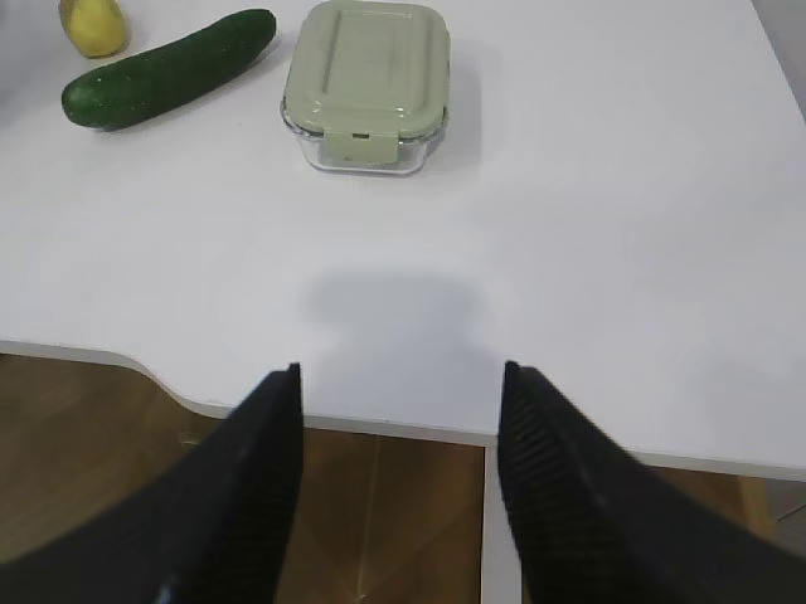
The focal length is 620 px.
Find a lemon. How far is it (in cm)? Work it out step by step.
Position in the image: (93, 25)
Opposite edges: (64, 29), (127, 29)
Size in pixels = 127 - 64 = 63 px
True size: about 4.6 cm
Distance from the camera = focal length * true size / size in pixels = 620 * 4.6 / 63 = 45.3 cm
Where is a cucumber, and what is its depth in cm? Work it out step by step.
Position in the image: (168, 68)
Opposite edges: (67, 116), (275, 33)
Size in pixels = sqrt((275 - 67)^2 + (116 - 33)^2) = 224 px
True size: about 16.7 cm
Distance from the camera = focal length * true size / size in pixels = 620 * 16.7 / 224 = 46.2 cm
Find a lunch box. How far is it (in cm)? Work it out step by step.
Position in the image: (367, 82)
Opposite edges: (286, 82), (448, 93)
Size in pixels = sqrt((448 - 286)^2 + (93 - 82)^2) = 162 px
True size: about 10.3 cm
Distance from the camera = focal length * true size / size in pixels = 620 * 10.3 / 162 = 39.4 cm
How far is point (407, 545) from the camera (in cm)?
112.8
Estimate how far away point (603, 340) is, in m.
0.35
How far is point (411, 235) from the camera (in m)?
0.39
